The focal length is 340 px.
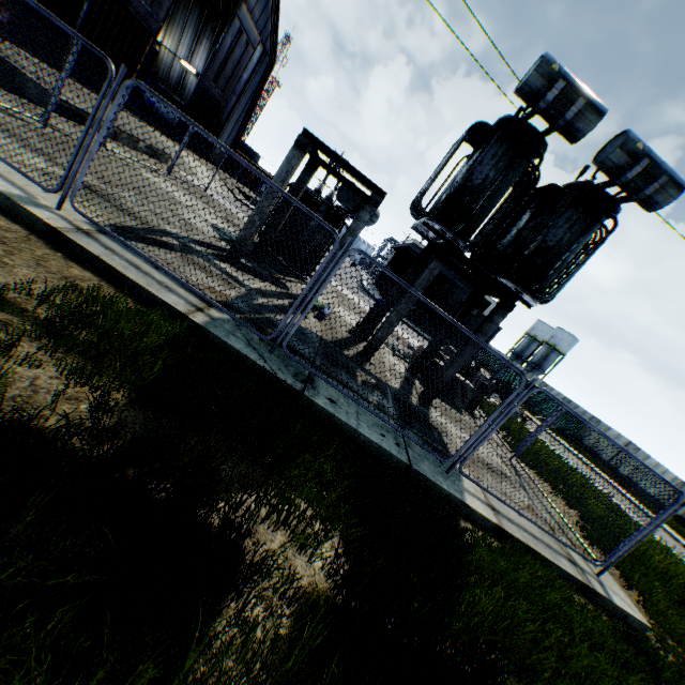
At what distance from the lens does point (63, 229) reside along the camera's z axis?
15.3ft

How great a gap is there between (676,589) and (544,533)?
176 inches

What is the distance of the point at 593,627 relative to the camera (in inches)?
188

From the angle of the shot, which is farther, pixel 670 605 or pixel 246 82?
pixel 246 82

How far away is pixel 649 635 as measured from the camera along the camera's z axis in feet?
18.2

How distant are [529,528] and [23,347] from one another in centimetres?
787

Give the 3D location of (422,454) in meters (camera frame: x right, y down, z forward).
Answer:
(1.42, 1.99, 6.09)

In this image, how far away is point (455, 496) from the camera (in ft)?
18.0

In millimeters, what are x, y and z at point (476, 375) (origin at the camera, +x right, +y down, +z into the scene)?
(5129, 1247, 13078)

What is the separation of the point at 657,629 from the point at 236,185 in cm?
3354

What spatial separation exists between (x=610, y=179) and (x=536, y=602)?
855 centimetres

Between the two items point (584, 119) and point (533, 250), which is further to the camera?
point (533, 250)

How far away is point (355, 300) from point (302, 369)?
1385cm

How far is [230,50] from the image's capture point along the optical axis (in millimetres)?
25719

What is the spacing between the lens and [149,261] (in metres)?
5.25

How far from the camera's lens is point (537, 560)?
5.48 metres

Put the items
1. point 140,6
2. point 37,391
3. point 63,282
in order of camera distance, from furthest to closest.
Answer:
point 140,6 > point 63,282 > point 37,391

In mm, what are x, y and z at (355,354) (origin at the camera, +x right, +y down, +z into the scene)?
(352, 324, 9023)

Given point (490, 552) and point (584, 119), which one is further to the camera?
point (584, 119)

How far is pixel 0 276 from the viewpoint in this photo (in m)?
3.42

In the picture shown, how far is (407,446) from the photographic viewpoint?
234 inches

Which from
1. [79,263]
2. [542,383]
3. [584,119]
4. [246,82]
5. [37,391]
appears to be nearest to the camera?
[37,391]

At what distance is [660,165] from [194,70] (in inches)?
1556
